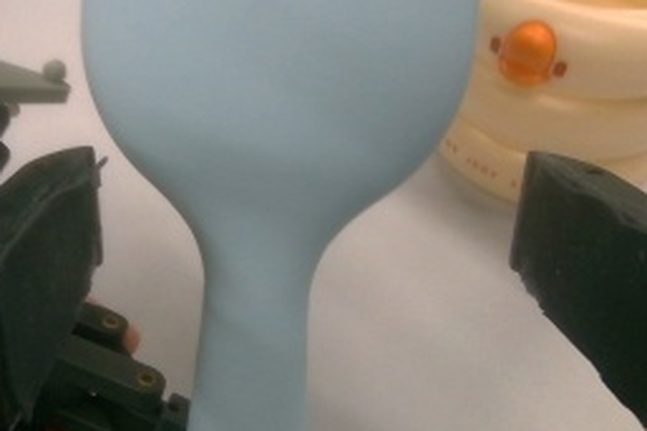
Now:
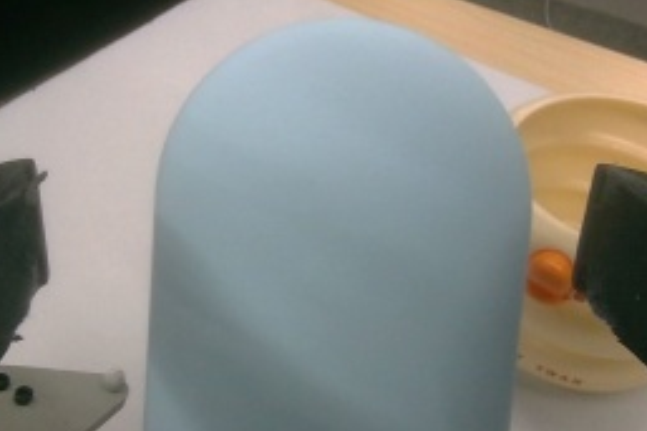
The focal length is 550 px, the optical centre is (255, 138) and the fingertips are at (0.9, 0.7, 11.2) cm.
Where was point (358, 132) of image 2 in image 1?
out of view
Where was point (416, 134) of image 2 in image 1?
out of view
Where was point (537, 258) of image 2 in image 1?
[517, 33]
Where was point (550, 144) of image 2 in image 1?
out of view
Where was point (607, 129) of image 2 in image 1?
out of view
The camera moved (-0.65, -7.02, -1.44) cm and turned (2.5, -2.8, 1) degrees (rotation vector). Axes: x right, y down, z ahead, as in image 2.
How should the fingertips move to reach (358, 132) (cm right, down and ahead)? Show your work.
Match in image 1: out of view, so can't triangulate
Depth ≈ 9.3 cm
Right of the camera = (x − centre x) × depth / focal length = (358 − 255) × 9.3 / 550 = 1.7 cm
Down from the camera = (y − centre y) × depth / focal length = (132 − 138) × 9.3 / 550 = -0.1 cm
From the fingertips = (right, down, depth) − fingertips = (1.7, -0.1, 9.3) − (0.9, 0.7, 11.2) = (0.8, -0.8, -1.9) cm
Between the fingers? maybe
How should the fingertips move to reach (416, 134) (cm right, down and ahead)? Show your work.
Match in image 1: out of view, so can't triangulate
Depth ≈ 9.2 cm
Right of the camera = (x − centre x) × depth / focal length = (416 − 255) × 9.2 / 550 = 2.7 cm
Down from the camera = (y − centre y) × depth / focal length = (134 − 138) × 9.2 / 550 = -0.1 cm
From the fingertips = (right, down, depth) − fingertips = (2.7, -0.1, 9.2) − (0.9, 0.7, 11.2) = (1.8, -0.8, -2.0) cm
Between the fingers? maybe
